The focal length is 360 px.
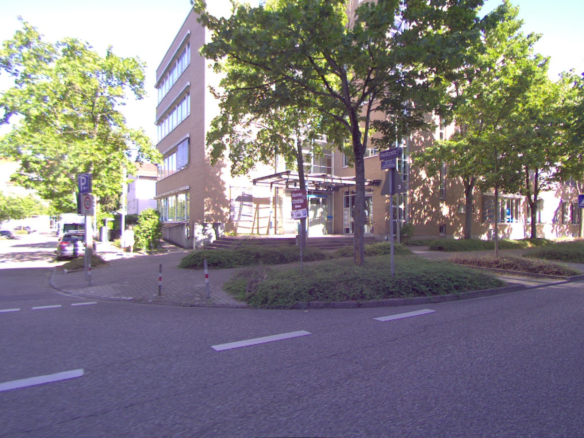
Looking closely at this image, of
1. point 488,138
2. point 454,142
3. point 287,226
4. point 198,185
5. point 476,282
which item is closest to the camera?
point 476,282

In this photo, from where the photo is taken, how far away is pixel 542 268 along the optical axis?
11349 mm

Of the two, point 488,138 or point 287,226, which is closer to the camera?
point 488,138

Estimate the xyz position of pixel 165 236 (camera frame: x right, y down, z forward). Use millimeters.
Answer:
(-9120, 1220, 26031)

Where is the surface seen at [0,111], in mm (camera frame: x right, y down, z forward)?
(-11903, -4218, 14946)

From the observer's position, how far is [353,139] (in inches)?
393

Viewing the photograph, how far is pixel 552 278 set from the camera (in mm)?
10250

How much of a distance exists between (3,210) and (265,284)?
6685cm

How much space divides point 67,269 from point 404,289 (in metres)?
12.2

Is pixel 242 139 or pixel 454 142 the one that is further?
pixel 454 142

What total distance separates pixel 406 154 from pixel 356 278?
61.4ft

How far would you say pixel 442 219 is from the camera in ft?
87.3

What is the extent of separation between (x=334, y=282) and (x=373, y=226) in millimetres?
16808

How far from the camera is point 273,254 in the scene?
13.7 m

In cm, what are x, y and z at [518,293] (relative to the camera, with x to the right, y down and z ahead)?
(522, 166, 817)

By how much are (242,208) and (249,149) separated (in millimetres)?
8071

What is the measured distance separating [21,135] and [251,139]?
870cm

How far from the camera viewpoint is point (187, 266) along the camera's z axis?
40.2ft

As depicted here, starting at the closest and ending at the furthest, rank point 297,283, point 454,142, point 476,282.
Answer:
point 297,283 < point 476,282 < point 454,142

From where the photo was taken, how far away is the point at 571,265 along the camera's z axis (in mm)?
13346

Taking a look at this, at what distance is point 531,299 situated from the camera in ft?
24.6

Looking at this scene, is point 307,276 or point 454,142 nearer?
point 307,276

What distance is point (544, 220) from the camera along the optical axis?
36535 millimetres
